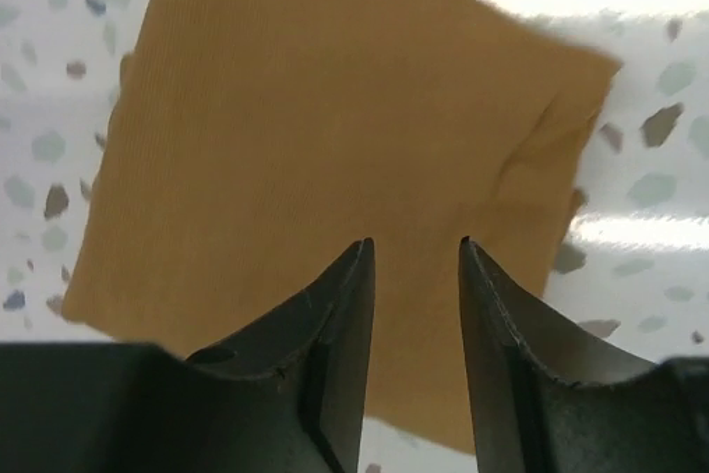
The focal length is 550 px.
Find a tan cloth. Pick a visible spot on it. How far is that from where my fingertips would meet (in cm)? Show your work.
Where the fingertips would meet: pixel (414, 254), depth ≈ 14.9 cm
Tan cloth: pixel (320, 99), depth ≈ 23.2 cm
Ahead = object depth − fingertip depth = 23.2 − 14.9 = 8.3 cm
Right of the fingertips ≈ -4.1 cm
Down from the fingertips ≈ -5.5 cm
Straight-line distance = √(ahead² + right² + down²) = √(8.3² + (-4.1)² + (-5.5)²) = 10.8 cm
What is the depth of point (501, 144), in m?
0.226
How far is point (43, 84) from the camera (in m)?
0.258
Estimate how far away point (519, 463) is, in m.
0.064
